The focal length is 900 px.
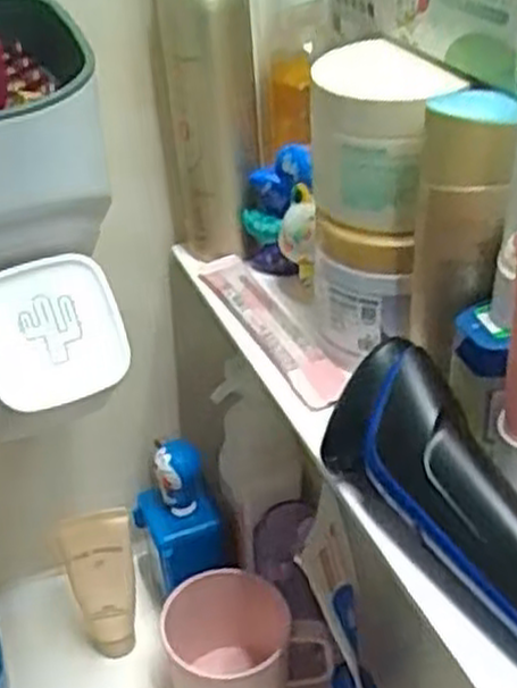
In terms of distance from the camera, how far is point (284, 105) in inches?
19.93

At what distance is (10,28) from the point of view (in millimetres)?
466

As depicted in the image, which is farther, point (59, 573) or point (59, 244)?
point (59, 573)

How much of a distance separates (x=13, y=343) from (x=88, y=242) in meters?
0.061

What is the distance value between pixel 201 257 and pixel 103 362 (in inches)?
6.33

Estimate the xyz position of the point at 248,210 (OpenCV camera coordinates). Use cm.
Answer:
(-0.6, -7.0, 48.5)

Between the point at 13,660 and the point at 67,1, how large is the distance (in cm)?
41.1

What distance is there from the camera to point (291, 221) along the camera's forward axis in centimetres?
45.7

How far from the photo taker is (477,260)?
1.162 ft

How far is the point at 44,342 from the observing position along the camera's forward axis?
0.357 metres

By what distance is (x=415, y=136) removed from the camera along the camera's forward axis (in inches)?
13.98

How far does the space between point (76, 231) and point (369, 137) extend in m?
0.124

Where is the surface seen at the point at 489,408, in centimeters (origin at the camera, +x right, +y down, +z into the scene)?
(8.9, 2.5, 35.4)

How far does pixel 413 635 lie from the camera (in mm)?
549

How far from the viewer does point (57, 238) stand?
0.372 m

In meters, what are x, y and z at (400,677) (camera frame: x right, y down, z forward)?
(0.086, 0.203, 0.545)

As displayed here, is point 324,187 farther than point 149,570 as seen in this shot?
No

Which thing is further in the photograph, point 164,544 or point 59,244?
point 164,544

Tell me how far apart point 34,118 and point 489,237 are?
17.3 centimetres

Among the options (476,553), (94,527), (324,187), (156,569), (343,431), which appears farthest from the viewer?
(156,569)

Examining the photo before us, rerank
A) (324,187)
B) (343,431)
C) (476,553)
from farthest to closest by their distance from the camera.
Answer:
(324,187) → (343,431) → (476,553)

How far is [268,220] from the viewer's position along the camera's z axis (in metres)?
0.482
